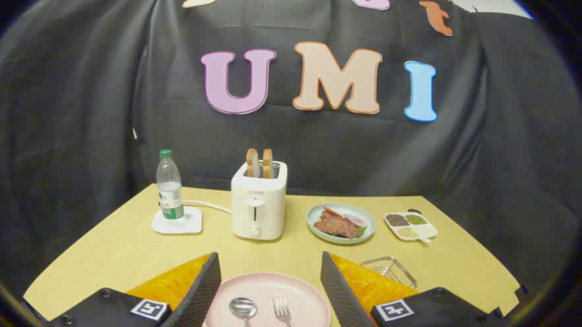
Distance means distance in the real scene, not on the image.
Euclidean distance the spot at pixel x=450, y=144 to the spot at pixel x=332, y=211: 697 mm
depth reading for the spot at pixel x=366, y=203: 735 mm
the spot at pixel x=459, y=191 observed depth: 825 mm
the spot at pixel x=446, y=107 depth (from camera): 750 mm
